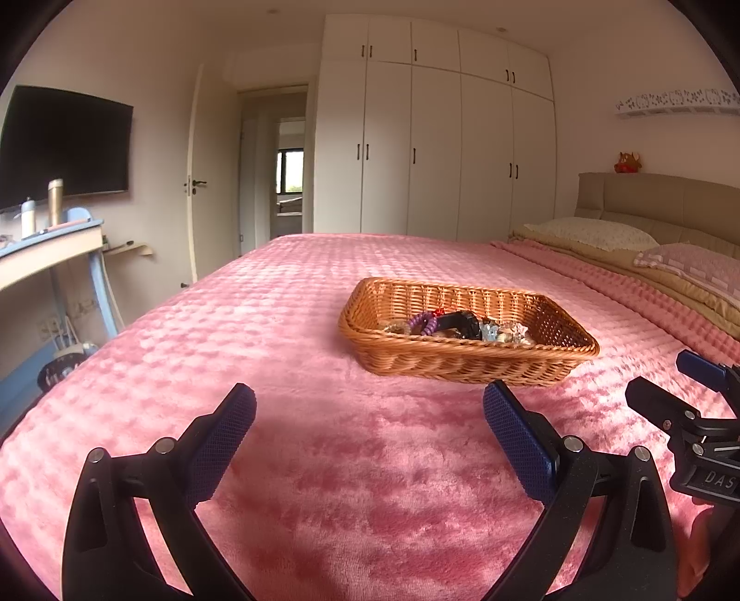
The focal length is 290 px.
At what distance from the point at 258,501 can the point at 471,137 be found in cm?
241.2

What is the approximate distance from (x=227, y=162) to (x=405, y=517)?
2.958 m

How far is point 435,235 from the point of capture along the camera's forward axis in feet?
7.000

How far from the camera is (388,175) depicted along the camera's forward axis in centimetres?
195.4

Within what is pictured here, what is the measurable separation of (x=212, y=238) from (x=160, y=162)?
0.908 metres

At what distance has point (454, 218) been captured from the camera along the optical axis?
82.34 inches

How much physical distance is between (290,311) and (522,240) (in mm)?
1458

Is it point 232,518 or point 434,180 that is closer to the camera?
point 232,518

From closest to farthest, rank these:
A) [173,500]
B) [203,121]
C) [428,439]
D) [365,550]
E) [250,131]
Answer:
1. [173,500]
2. [365,550]
3. [428,439]
4. [203,121]
5. [250,131]

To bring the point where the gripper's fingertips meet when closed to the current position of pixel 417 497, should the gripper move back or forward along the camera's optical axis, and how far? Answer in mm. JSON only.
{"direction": "forward", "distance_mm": 24}

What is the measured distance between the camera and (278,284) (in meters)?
0.568

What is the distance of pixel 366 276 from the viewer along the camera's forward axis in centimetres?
64.4

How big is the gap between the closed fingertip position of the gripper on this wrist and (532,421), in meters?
0.077

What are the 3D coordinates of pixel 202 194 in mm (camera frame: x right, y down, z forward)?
(-1359, -907, 1893)

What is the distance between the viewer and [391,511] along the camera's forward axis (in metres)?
0.144

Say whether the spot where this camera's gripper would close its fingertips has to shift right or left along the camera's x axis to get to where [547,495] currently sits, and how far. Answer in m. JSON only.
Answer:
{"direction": "right", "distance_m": 0.046}

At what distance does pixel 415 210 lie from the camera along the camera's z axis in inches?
81.06

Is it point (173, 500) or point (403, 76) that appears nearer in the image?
point (173, 500)

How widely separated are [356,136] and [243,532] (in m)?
2.206

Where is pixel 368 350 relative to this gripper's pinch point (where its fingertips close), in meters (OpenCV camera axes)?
(-0.001, 0.007, 0.141)

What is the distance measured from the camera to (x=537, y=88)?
165.1 cm

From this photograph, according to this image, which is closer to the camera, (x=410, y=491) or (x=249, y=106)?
(x=410, y=491)

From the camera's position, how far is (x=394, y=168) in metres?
1.936

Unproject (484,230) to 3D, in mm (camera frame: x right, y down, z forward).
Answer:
(932, -616, 2129)

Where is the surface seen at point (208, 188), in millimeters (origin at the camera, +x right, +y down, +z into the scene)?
(-1362, -997, 1983)

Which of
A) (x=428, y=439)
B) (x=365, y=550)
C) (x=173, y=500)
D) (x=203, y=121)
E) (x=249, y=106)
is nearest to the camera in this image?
(x=173, y=500)

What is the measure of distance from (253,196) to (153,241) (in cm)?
226.6
